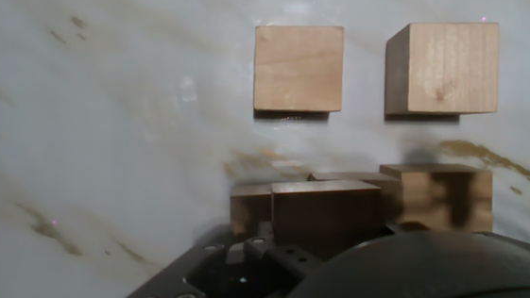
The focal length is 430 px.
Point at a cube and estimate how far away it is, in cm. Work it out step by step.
Pixel: (442, 54)
Opposite edges: (442, 23), (442, 113)
Size in the image = 113 − 23 = 90 px
Physical size ≈ 5.0 cm
Depth = focal length × physical size ÷ size in the image = 430 × 5.0 ÷ 90 = 23.9 cm
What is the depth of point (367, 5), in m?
0.288
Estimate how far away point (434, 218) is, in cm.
24.1
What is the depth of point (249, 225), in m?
0.229
